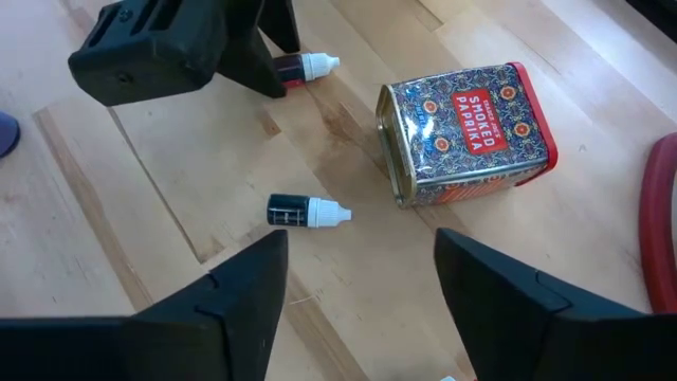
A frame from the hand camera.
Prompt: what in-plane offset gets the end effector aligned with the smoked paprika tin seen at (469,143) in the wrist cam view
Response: right 5.9 centimeters, up 1.6 centimeters

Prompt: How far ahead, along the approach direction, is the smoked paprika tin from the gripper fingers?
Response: about 8.2 centimeters

